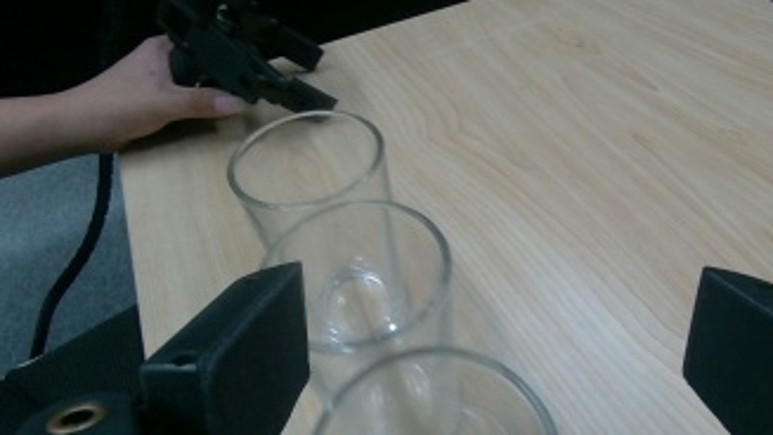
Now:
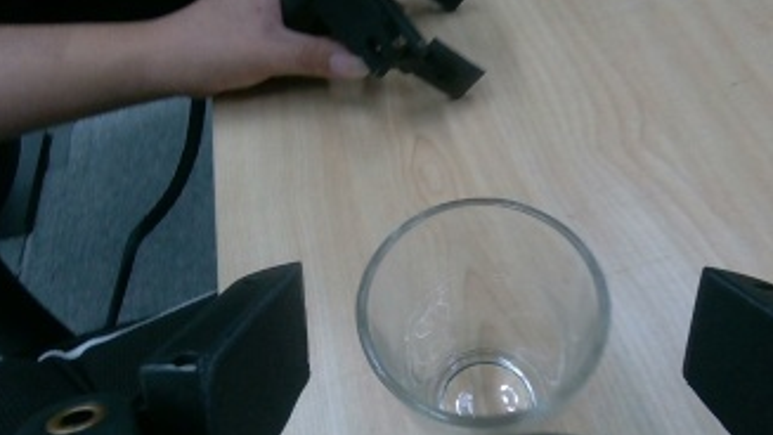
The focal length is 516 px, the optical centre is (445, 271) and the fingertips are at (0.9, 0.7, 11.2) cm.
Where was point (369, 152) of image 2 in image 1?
[257, 166]
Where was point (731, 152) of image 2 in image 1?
[523, 128]
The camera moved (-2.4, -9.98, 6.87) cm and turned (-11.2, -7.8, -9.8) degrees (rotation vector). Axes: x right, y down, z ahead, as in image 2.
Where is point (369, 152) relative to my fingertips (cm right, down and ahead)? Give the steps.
Same point in image 1: (257, 166)
Lens distortion: small
Corrected for the turn = (257, 166) rotated by (11.2, 7.8, 9.8) degrees = (353, 36)
Disparity in y = 36 - 152 = -116 px
Pixels from centre = 36 - 271 = -235 px
Depth = (focal length * move down - pixels from centre * move ahead) / disparity = (516 * (-9.98) - (-235) * 6.87) / (-116) = (-5149.68 - (-1614.45)) / (-116) = -3535.23 / (-116) = 30.5 cm
Right of the camera = (x - centre x) * depth / focal length = (369 - 445) * 30.5 / 516 = -4.5 cm
Down from the camera = (y - centre y) * depth / focal length = (152 - 271) * 30.5 / 516 = -7.0 cm
Offset = (right, down, depth) - fingertips = (-4.5, -7.0, 30.5) - (0.9, 0.7, 11.2) = (-5.4, -7.7, 19.3) cm
Between the fingers? no
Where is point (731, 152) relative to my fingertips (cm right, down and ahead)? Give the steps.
Same point in image 1: (523, 128)
Lens distortion: small
Corrected for the turn = (523, 128) rotated by (11.2, 7.8, 9.8) degrees = (641, 29)
Disparity in y = 29 - 152 = -123 px
Pixels from centre = 29 - 271 = -242 px
Depth = (focal length * move down - pixels from centre * move ahead) / disparity = (516 * (-9.98) - (-242) * 6.87) / (-123) = (-5149.68 - (-1662.54)) / (-123) = -3487.14 / (-123) = 28.4 cm
Right of the camera ~ 15.9 cm
Down from the camera ~ -6.6 cm
Offset = (right, down, depth) - fingertips = (15.9, -6.6, 28.4) - (0.9, 0.7, 11.2) = (15.0, -7.3, 17.2) cm
Between the fingers? no
